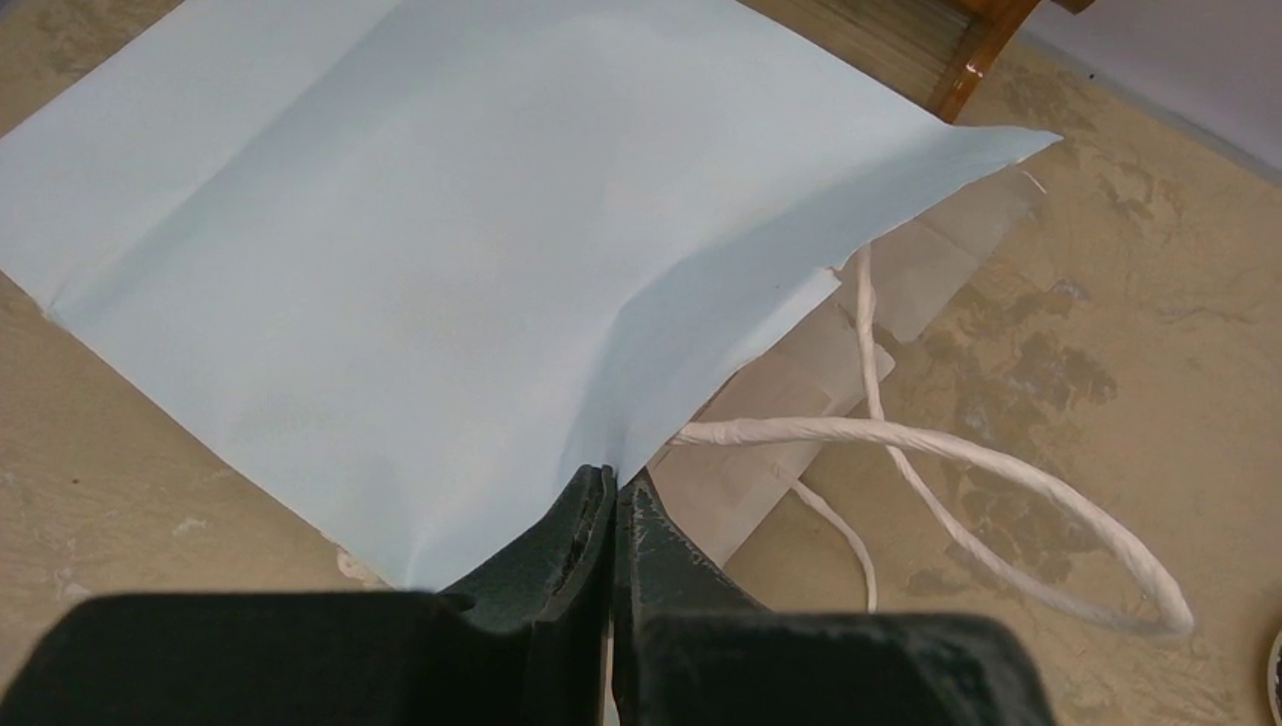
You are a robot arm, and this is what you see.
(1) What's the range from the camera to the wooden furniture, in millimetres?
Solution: 385 millimetres.
